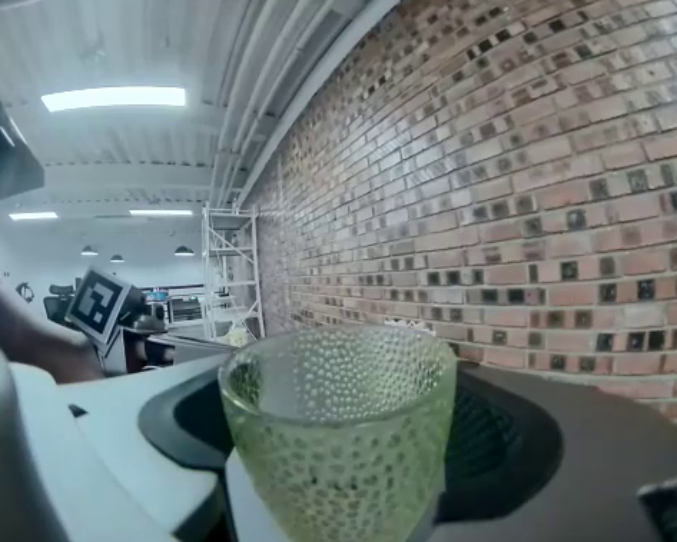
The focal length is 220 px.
- Point [411, 271] from point [269, 222], distance? Measure in m. Roughly is fine.
- 1.7m.
- How far from the camera would you say point [252, 132] is? Measure in m. Roughly is fine.
- 1.8m.
- What depth does the camera see point [411, 271] at? Measure in m. Roughly is fine.
- 0.8m.
- Checking: how far is point [229, 179] from my camera right now? Measure in m. Roughly is fine.
- 2.8m.
